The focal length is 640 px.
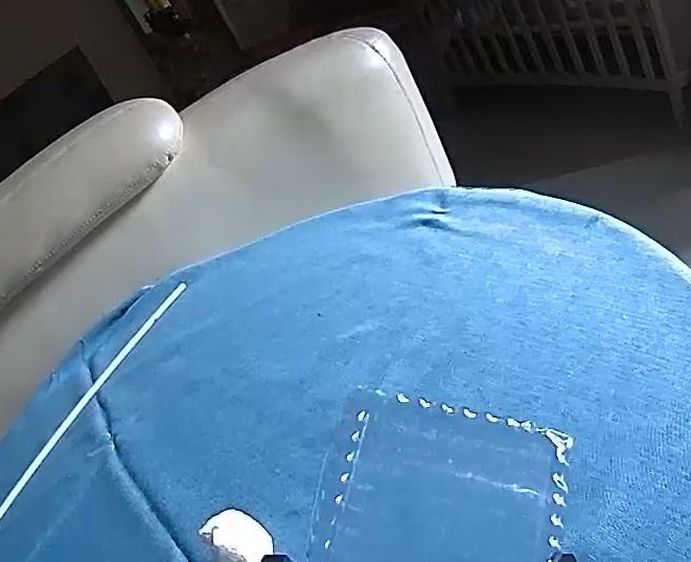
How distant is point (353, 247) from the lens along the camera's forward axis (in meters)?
0.641

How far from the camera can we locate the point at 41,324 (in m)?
0.772

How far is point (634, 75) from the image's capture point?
67.55 inches

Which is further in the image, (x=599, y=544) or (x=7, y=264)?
(x=7, y=264)

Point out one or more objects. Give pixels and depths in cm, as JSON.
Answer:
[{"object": "blue-clothed tabletop", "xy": [517, 307], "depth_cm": 44.0}]

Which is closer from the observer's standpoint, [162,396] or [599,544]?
[599,544]

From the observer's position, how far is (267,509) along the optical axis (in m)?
0.391

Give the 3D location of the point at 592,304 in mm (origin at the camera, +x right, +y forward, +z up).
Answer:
(163, 405, -12)

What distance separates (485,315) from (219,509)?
0.231 m

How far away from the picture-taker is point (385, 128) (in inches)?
35.71

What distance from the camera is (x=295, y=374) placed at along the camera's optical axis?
0.506 meters

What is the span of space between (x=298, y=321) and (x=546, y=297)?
229 millimetres

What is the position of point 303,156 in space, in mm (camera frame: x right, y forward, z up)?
(-58, 869, 171)

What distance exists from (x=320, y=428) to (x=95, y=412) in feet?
1.040

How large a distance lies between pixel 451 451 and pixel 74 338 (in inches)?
30.71

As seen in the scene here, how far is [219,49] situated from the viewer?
414.8cm

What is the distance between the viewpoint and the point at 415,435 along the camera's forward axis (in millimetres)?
117

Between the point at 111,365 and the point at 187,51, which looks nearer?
the point at 111,365
